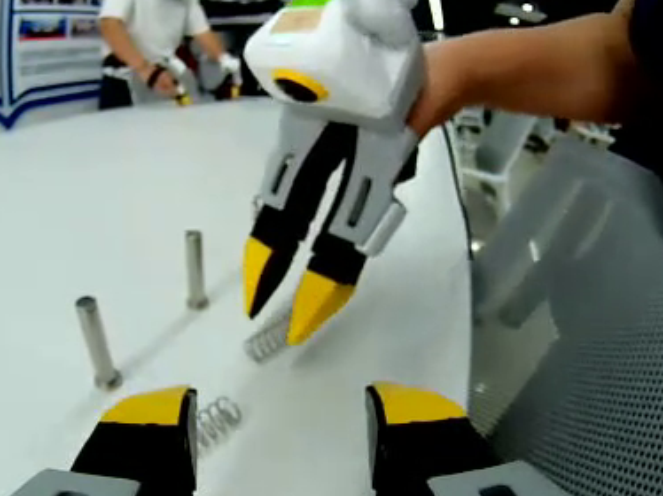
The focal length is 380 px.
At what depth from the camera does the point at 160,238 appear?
13.65 inches

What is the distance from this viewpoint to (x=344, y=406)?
0.665ft

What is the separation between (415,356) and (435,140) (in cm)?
92.6

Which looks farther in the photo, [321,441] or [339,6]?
[321,441]

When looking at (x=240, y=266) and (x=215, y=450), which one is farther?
(x=240, y=266)

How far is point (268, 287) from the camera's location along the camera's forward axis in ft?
0.73

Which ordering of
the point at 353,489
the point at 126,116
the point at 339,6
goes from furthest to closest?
the point at 126,116 > the point at 353,489 > the point at 339,6

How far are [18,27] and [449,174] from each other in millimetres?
2456

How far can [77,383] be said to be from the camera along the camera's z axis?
173 mm

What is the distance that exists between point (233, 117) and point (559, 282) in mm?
1042

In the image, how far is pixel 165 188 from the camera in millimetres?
471

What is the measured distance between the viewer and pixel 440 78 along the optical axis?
199 millimetres

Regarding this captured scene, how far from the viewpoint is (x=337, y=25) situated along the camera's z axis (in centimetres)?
13.5

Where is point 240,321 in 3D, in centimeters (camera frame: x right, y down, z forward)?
(-6.3, 5.3, 25.7)

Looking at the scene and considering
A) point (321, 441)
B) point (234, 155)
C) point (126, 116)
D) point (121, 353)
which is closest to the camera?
point (321, 441)

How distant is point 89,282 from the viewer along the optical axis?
10.26 inches

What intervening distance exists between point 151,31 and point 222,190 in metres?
1.13

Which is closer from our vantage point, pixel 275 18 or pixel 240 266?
pixel 275 18

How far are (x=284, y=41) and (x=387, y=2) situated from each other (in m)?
0.05

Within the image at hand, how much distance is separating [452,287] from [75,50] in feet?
8.96

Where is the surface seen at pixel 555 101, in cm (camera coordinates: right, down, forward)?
(17.1, -10.1, 22.8)

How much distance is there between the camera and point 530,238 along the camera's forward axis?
0.31m

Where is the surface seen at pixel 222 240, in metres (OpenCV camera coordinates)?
(-0.107, -0.007, 0.361)
